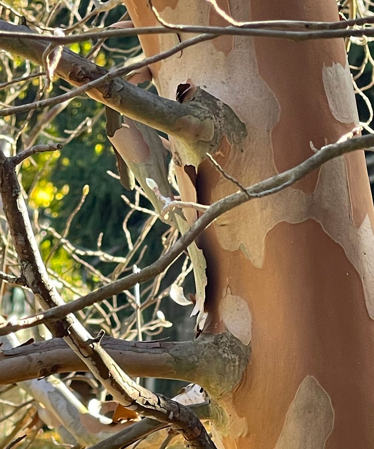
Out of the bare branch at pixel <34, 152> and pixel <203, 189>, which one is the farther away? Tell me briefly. Pixel <203, 189> lies farther out.
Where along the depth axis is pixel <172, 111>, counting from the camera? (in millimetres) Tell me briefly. Estimated at 903mm.
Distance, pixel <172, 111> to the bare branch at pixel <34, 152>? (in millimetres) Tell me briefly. They're about 209mm apart.
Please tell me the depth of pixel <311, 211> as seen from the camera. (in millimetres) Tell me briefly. Depth: 932mm.
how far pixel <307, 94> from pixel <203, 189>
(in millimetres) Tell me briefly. That's roughly 161mm.
